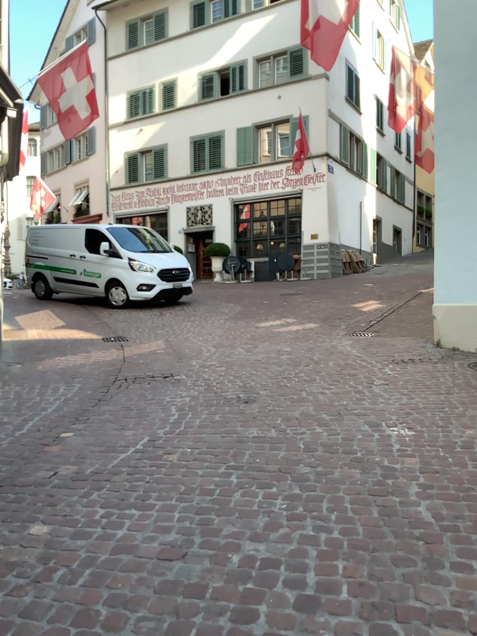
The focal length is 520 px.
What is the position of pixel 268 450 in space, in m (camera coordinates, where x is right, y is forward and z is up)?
(0.18, 3.30, -0.84)

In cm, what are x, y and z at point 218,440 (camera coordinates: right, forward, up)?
(-14, 352, -83)

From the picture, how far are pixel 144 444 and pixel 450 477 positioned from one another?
1.89 metres

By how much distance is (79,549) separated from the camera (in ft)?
7.59

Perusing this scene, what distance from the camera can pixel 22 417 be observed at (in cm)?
415

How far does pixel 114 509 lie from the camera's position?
8.71ft

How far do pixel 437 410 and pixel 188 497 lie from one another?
6.87 ft

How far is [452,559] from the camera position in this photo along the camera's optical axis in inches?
82.0

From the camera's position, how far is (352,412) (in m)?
3.92

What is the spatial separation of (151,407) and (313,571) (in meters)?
2.48

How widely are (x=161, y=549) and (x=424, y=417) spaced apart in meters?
2.23

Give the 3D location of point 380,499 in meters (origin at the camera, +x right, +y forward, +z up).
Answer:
(0.69, 2.58, -0.90)

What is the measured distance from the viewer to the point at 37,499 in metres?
2.83

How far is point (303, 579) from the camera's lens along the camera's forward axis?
201 centimetres

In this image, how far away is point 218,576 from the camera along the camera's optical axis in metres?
2.06

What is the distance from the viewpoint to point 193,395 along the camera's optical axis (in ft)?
15.1
